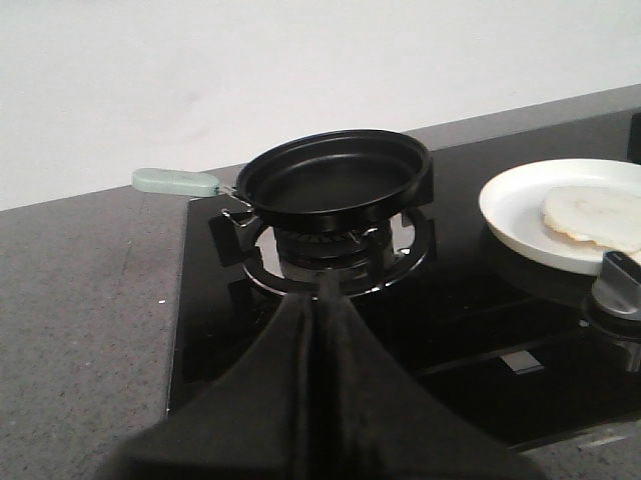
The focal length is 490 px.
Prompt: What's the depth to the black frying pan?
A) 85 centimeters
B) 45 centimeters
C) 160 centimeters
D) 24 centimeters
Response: B

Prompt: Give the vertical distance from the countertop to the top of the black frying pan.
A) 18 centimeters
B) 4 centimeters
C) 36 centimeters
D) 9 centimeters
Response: D

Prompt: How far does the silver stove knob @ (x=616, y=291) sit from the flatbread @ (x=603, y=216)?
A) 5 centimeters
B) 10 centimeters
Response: B

